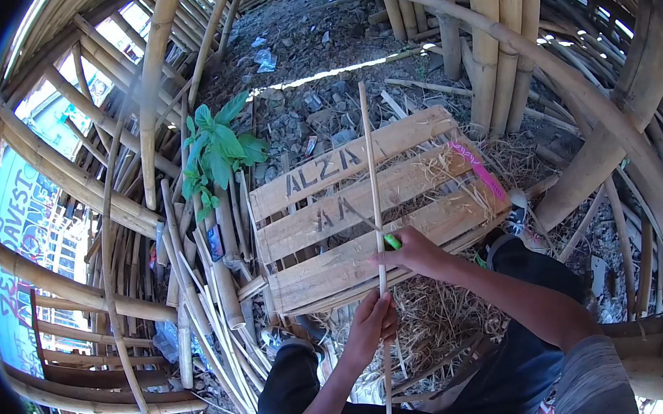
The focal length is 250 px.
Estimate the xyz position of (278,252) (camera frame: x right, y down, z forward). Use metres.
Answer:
(-0.128, 0.108, 0.576)

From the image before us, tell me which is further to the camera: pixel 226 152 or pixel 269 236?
pixel 226 152

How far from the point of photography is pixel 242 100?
3.281ft

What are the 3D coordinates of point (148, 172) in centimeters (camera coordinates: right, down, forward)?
(-80.8, -15.2, 85.4)

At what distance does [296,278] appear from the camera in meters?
0.541

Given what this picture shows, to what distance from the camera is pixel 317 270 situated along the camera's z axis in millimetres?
532

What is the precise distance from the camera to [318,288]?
1.690 feet

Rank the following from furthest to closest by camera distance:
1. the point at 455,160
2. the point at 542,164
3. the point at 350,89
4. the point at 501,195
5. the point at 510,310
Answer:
the point at 350,89 > the point at 542,164 > the point at 455,160 > the point at 501,195 > the point at 510,310

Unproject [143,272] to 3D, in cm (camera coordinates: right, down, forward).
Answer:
(-128.6, 43.2, 125.6)

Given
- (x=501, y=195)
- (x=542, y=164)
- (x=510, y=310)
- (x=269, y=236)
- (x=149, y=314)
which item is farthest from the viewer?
(x=149, y=314)

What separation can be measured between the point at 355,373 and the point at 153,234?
1358 mm

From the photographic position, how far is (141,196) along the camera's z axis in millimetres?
1215

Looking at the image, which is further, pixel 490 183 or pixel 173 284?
pixel 173 284

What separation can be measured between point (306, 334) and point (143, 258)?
1231 millimetres

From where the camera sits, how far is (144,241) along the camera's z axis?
4.091 ft

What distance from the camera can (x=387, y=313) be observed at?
349 mm

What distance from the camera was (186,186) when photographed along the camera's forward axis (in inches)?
43.34

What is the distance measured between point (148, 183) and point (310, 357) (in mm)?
1013

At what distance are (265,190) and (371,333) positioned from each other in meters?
0.467

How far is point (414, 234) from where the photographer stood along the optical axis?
35.1 cm

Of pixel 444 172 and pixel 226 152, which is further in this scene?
pixel 226 152

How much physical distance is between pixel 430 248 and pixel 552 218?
0.565 metres

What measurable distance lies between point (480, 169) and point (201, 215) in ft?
3.815
